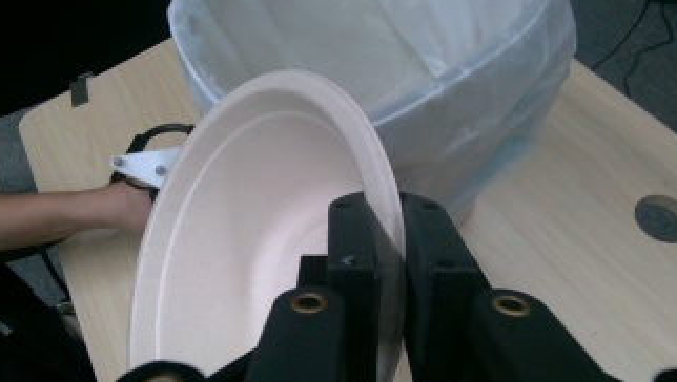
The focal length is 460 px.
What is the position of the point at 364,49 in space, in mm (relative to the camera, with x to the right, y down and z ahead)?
(24, -129, 417)

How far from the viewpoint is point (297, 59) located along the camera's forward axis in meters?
0.38

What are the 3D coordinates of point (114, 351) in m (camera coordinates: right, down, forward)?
(-0.208, 0.150, 0.420)

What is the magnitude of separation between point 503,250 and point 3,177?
4.977ft

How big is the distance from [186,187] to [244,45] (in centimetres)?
16.5

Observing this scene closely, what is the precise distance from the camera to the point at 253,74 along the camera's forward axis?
1.143 feet

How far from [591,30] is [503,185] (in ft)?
4.06

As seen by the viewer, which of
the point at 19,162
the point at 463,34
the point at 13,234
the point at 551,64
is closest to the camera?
the point at 551,64

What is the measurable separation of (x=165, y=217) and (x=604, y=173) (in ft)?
1.38

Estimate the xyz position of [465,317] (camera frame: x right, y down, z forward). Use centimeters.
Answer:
(2.0, 2.0, 7.3)

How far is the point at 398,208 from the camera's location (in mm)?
94

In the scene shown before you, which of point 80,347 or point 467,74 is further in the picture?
point 80,347

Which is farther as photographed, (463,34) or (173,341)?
(463,34)

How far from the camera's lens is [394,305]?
8.5 centimetres

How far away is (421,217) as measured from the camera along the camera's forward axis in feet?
0.30

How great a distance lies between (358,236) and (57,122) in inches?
24.08

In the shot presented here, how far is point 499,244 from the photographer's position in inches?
16.77

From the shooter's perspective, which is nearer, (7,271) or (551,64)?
(551,64)

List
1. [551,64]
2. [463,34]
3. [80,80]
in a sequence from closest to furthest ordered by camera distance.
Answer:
1. [551,64]
2. [463,34]
3. [80,80]

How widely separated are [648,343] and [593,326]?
0.136 ft

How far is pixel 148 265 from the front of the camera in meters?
0.20

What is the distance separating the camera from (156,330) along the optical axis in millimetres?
197

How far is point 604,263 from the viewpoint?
0.41 metres
